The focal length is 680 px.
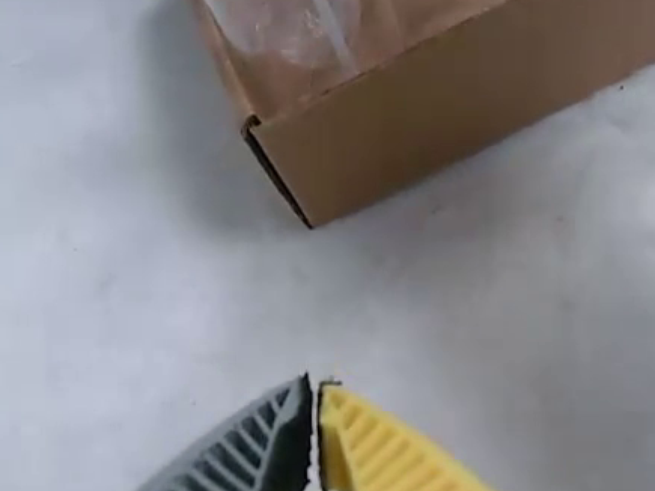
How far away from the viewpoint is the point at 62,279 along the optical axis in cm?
22.9

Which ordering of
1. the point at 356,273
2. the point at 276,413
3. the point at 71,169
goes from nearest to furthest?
the point at 276,413 < the point at 356,273 < the point at 71,169

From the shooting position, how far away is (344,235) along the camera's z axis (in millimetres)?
205

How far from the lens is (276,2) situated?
0.15m

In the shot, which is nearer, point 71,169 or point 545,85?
point 545,85

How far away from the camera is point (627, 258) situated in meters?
0.17

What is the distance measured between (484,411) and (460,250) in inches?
1.86

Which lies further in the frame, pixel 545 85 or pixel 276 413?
pixel 545 85

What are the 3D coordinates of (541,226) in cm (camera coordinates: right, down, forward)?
(5.9, -0.5, 18.7)

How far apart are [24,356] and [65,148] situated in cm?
8.3

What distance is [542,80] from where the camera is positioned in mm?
188

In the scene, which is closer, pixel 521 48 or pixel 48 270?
pixel 521 48

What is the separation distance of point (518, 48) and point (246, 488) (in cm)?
13.1

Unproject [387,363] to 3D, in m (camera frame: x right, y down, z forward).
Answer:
(0.016, 0.032, 0.180)

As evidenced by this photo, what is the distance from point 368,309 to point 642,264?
2.88 inches

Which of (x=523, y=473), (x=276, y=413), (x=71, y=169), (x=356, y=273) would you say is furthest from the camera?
(x=71, y=169)

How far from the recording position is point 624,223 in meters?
0.18

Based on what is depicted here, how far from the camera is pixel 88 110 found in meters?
0.27

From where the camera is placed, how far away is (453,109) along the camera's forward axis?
0.18 m

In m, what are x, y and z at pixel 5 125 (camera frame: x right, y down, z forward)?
(-0.126, -0.046, 0.278)

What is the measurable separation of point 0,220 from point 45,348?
61mm

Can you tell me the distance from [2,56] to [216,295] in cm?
17.0

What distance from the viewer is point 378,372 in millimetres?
179
